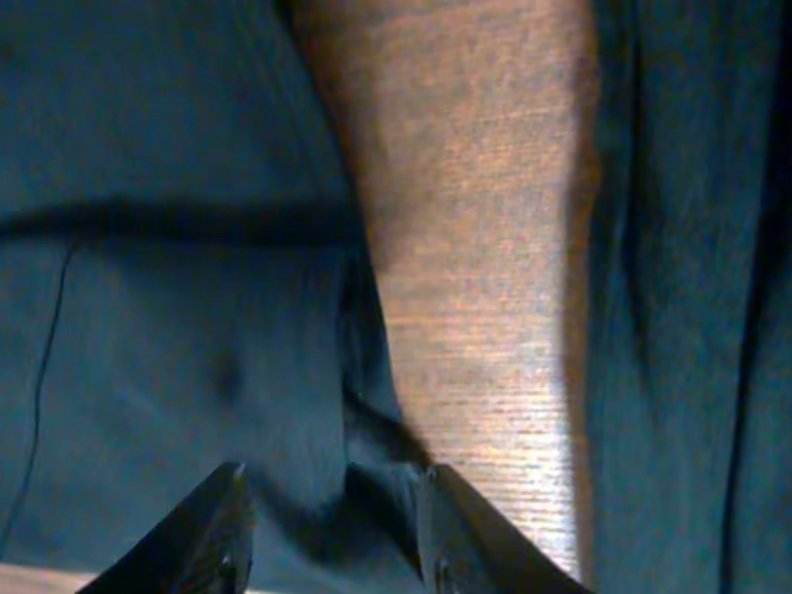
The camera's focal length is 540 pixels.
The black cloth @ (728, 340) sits 8.5 cm from the gripper's fingertips.
